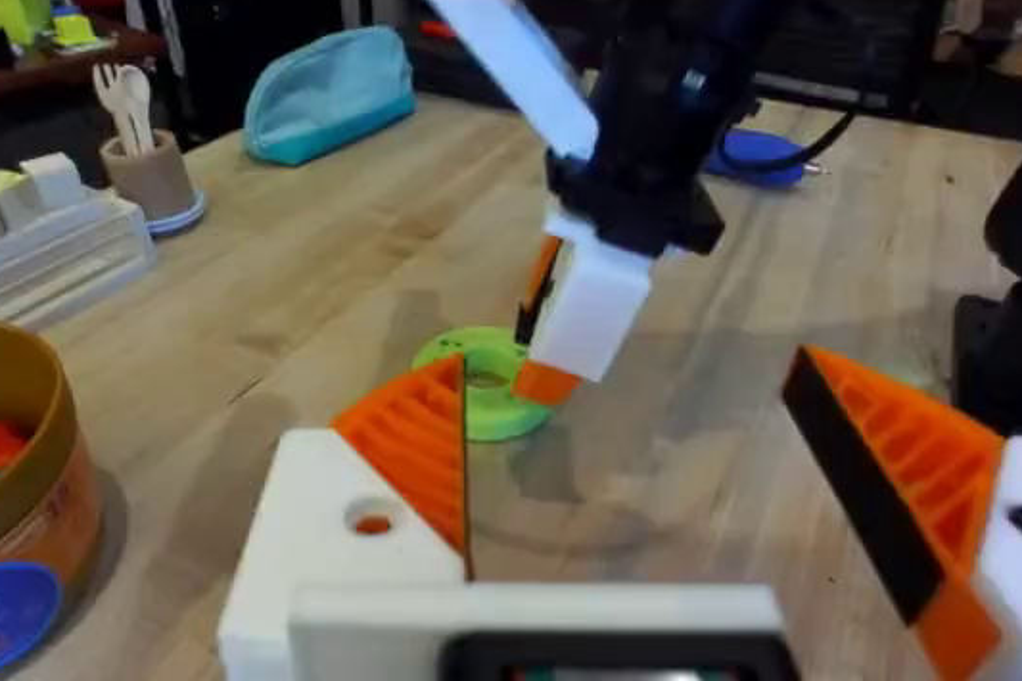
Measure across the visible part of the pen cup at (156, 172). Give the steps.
Physical size ≈ 5.5 cm
Endpoints: (116, 187), (183, 163)
Size in the image = √((183 - 116)² + (187 - 163)²) = 71 px
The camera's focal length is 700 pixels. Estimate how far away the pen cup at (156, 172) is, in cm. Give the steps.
Depth = focal length · physical size / size in the image = 700 · 5.5 / 71 = 54.2 cm
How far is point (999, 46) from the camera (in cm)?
151.1
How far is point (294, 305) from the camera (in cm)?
50.5
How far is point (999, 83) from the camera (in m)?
1.544
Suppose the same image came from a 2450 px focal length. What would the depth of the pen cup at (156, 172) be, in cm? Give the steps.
Depth = focal length · physical size / size in the image = 2450 · 5.5 / 71 = 189.8 cm
